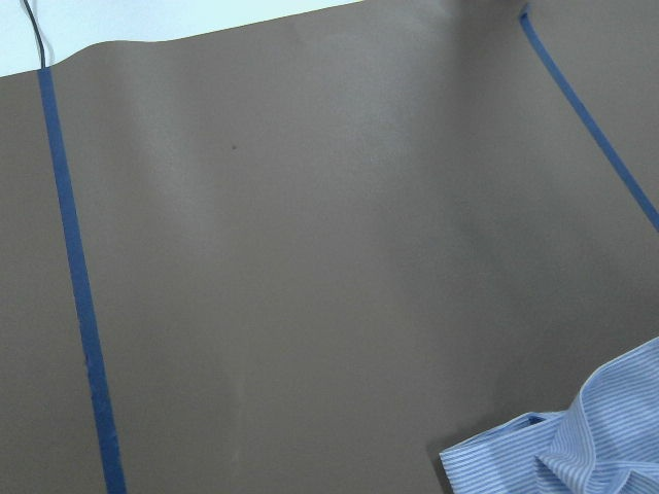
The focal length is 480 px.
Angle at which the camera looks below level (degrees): 66
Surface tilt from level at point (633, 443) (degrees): 4
